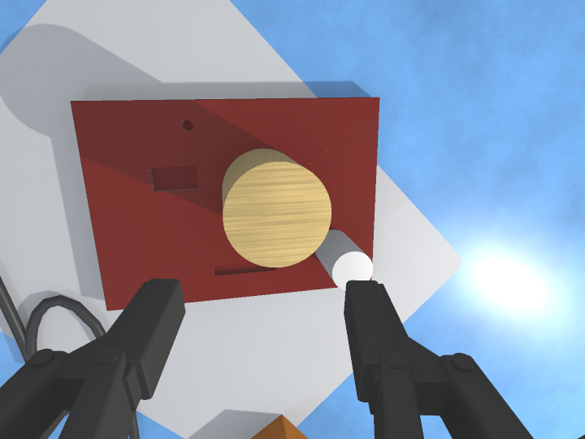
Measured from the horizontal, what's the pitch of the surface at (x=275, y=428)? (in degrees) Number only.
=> 90
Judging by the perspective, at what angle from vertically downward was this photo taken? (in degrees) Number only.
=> 19
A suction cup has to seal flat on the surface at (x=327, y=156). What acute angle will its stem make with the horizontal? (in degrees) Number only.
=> 90
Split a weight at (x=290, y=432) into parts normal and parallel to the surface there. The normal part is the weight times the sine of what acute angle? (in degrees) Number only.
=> 0
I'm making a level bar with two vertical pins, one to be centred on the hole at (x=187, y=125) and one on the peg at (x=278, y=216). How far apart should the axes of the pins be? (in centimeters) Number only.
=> 6
